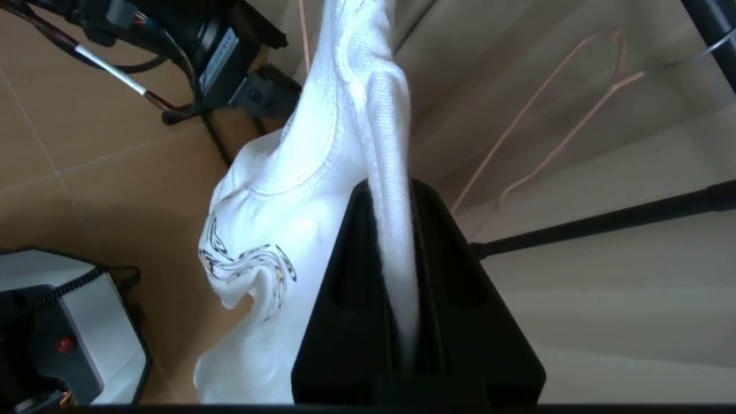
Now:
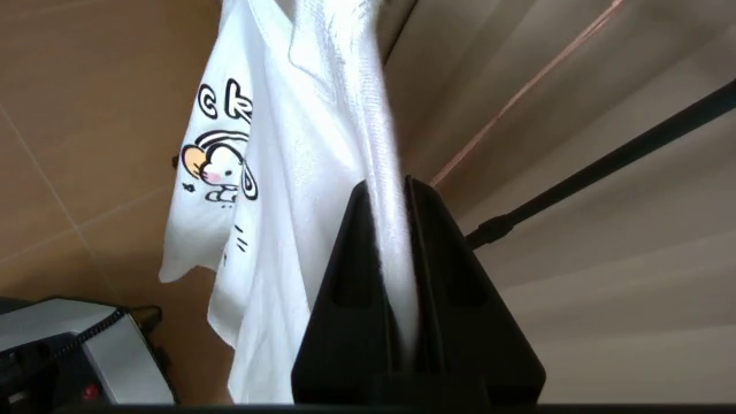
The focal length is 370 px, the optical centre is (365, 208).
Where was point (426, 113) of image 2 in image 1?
[427, 110]
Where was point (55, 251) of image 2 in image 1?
[35, 195]
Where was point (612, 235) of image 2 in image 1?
[583, 264]
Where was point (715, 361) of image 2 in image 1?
[650, 389]
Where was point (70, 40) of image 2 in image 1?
out of view
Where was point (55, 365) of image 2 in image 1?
[31, 315]
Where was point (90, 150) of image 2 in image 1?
[77, 92]
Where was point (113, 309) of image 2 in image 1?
[91, 267]
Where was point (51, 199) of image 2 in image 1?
[32, 140]
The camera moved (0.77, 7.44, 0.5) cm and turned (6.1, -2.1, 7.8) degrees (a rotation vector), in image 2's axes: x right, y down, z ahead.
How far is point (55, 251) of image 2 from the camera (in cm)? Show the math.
Match in image 1: (35, 195)
Lens distortion: too large to triangulate
Depth by eye: about 103.4 cm
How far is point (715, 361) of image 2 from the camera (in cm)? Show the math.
Match in image 1: (650, 389)
Lens distortion: too large to triangulate
Depth by eye: about 65.9 cm
